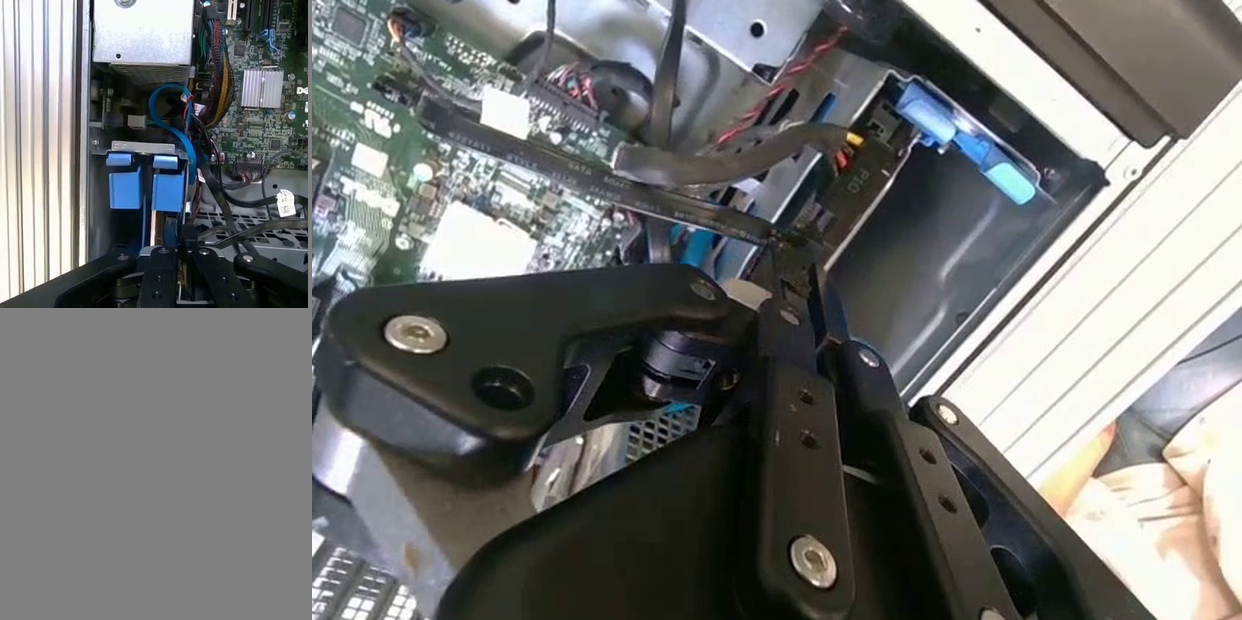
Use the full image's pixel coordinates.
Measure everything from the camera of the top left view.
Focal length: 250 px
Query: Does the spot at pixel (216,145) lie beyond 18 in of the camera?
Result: No.
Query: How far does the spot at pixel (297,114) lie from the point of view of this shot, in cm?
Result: Maybe 28.9 cm.
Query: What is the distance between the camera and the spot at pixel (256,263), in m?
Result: Roughly 0.099 m.
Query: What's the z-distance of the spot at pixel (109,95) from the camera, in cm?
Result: The camera is 19.0 cm from the spot at pixel (109,95).
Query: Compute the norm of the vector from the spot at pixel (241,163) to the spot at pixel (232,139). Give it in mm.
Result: ~31 mm
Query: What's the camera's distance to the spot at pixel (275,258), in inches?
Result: The spot at pixel (275,258) sits about 9.2 in away.
